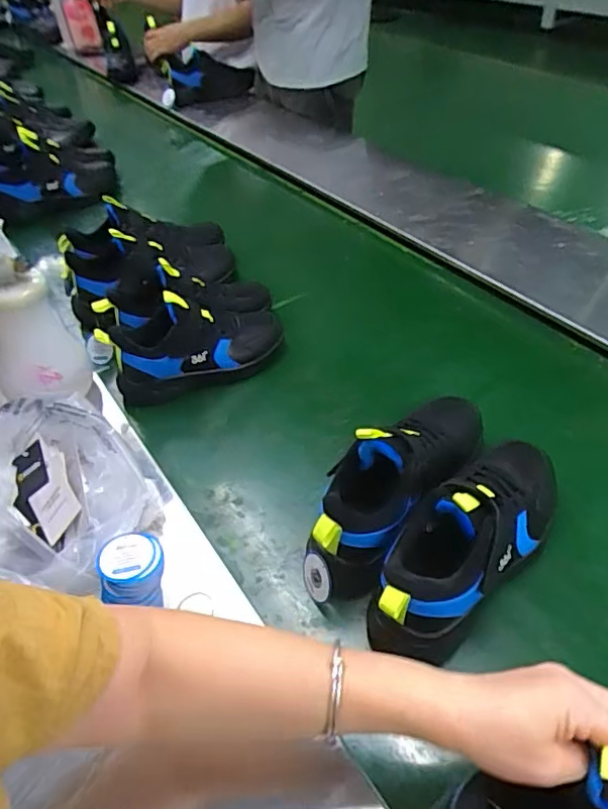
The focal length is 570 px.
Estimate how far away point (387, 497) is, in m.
0.550
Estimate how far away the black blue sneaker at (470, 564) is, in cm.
54.1
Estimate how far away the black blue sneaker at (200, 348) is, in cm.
78.0
